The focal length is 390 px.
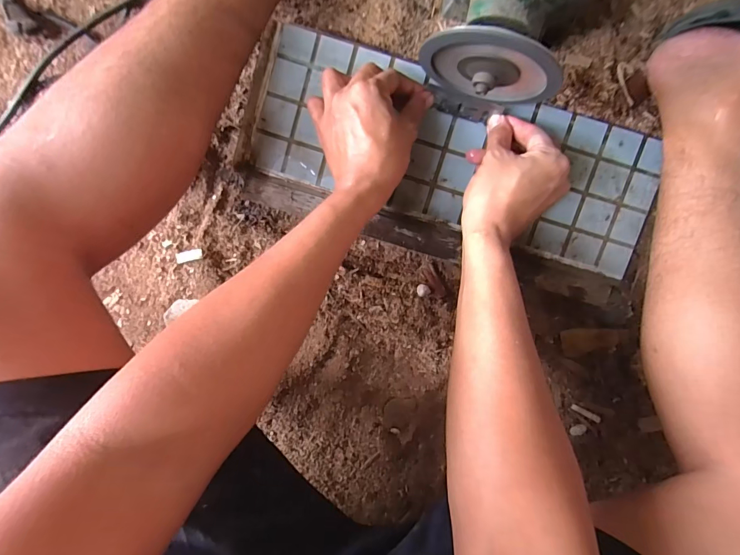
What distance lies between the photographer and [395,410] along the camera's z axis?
0.50m

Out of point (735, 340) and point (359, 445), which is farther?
point (359, 445)

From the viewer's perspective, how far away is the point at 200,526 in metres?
0.30

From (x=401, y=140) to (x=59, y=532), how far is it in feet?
1.12

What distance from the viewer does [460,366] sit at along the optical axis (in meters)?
0.32

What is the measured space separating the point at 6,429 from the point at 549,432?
368 millimetres

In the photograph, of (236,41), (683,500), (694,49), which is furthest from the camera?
(694,49)

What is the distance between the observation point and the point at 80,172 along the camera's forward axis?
29.3 cm

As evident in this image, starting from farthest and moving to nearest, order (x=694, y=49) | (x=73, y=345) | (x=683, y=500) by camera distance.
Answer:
(x=694, y=49) → (x=683, y=500) → (x=73, y=345)

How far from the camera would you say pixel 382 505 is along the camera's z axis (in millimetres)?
518

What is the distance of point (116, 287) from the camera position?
0.48 metres

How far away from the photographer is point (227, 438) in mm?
248

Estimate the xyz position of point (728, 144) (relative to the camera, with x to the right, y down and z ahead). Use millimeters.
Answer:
(349, -129, 375)

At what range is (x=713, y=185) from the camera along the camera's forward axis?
0.37 metres

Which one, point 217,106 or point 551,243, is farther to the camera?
point 551,243

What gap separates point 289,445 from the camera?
1.646 feet

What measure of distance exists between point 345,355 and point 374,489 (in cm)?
18.9

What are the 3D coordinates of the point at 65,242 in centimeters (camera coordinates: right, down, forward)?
(-22.9, -2.7, 28.9)

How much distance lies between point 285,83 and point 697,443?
20.28 inches

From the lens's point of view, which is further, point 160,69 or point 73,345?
point 160,69

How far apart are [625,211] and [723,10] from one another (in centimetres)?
20.8

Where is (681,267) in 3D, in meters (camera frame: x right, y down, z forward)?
(0.293, -0.009, 0.363)

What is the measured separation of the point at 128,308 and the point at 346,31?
0.42m
